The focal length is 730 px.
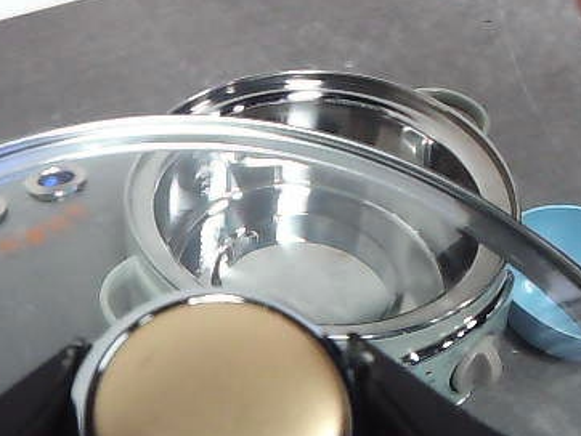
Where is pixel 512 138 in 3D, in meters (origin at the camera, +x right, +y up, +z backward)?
(0.206, 0.074, -0.705)

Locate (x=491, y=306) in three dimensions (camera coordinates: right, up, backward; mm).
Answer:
(112, -50, -422)

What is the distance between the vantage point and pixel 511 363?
19.56 inches

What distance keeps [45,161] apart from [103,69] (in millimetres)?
601

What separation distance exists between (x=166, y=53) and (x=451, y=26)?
32.2 cm

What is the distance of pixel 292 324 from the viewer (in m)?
0.11

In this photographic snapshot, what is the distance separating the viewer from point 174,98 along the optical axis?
733mm

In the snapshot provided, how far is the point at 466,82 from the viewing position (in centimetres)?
76.7

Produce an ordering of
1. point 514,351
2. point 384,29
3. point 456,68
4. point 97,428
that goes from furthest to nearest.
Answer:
point 384,29
point 456,68
point 514,351
point 97,428

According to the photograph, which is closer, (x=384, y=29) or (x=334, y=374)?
(x=334, y=374)

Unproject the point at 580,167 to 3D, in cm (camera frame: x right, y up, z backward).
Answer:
(25.6, 4.5, -68.0)

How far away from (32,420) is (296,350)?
0.04 meters

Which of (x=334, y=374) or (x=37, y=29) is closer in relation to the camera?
(x=334, y=374)

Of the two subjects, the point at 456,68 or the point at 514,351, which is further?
the point at 456,68

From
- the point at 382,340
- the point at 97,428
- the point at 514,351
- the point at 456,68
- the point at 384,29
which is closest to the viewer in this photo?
the point at 97,428

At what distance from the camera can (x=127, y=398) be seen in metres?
0.10

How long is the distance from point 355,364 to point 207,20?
30.49 inches

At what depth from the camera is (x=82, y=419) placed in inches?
4.02

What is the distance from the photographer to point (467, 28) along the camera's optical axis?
0.84 m

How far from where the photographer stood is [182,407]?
9.8 cm

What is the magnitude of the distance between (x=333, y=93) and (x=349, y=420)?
1.458 feet

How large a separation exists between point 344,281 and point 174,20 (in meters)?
0.53

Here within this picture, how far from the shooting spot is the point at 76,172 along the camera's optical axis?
0.677ft
